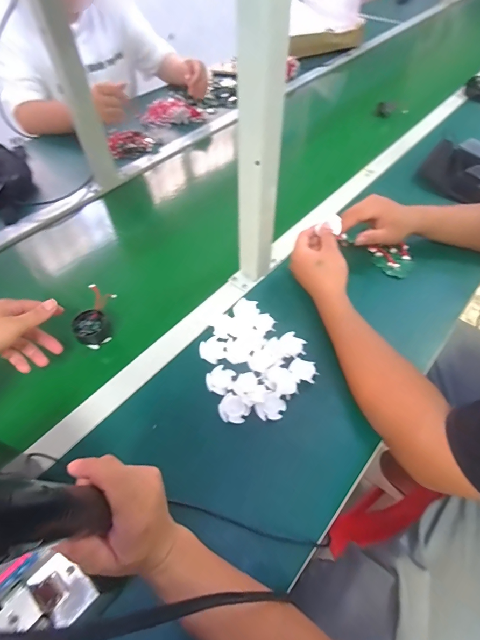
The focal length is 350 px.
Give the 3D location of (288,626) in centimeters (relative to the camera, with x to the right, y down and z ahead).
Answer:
(4.3, 27.4, 31.1)

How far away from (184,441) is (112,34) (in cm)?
117.3

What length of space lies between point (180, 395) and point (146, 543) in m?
0.214

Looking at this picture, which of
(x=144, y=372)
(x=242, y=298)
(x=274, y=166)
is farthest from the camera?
(x=242, y=298)

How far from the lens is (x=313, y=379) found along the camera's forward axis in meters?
0.496

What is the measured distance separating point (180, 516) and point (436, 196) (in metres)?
0.770

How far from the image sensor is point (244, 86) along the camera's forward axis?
38.6 centimetres

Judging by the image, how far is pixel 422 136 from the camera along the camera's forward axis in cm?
89.1

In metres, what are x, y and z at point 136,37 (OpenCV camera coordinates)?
(-0.309, -0.846, 1.044)

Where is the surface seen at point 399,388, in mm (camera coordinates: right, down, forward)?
(194, 84, 426)

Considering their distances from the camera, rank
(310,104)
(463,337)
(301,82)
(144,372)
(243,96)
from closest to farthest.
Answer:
(243,96), (144,372), (463,337), (301,82), (310,104)

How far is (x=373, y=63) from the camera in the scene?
4.351 ft

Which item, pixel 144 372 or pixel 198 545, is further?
pixel 144 372

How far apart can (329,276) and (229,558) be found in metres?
0.391

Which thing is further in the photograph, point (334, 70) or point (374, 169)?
point (334, 70)

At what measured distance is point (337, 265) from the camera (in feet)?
1.748

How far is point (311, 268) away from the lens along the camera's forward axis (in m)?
0.544

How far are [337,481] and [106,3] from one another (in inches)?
50.92

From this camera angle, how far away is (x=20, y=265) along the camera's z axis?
74.1 cm

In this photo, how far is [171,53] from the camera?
3.528ft

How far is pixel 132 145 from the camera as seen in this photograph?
2.882 feet

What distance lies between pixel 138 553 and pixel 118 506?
0.049m

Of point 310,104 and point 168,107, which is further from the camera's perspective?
point 310,104
